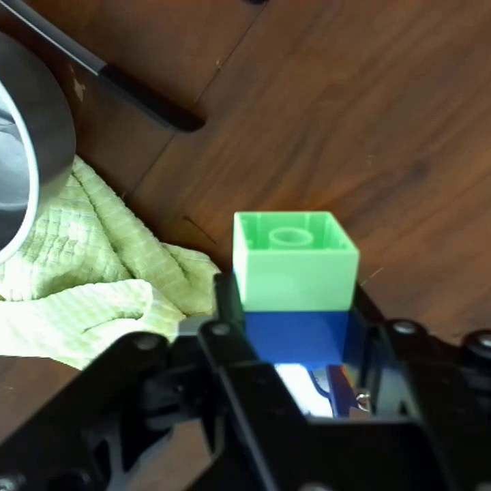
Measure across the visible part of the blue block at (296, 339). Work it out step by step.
Physical span ≈ 1.6 cm
Endpoints: (296, 312), (297, 363)
Span in pixels = √((297 - 296)² + (363 - 312)²) = 51 px
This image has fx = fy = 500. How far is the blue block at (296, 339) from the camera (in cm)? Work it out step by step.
Distance from the camera = focal length × physical span / span in pixels = 500 × 1.6 / 51 = 15.7 cm
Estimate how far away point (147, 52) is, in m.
0.310
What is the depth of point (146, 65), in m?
0.315
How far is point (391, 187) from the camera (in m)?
0.327
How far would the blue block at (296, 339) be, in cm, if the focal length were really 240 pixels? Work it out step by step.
Distance from the camera = focal length × physical span / span in pixels = 240 × 1.6 / 51 = 7.5 cm
